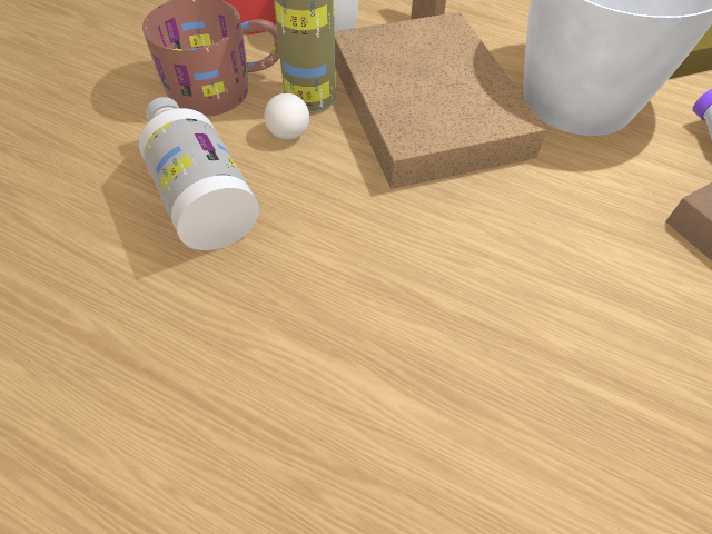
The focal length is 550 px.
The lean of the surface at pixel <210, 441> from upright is 90 degrees.
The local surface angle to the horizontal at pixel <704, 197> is 0 degrees.
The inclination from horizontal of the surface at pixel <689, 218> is 90 degrees.
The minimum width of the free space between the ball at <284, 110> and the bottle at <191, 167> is 5.0cm.
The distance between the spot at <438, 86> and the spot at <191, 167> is 25.3cm.
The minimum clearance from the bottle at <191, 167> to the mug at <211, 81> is 2.4cm.
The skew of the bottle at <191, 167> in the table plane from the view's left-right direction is 61 degrees.
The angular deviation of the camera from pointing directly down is 35 degrees.
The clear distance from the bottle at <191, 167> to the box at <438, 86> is 12.1cm.
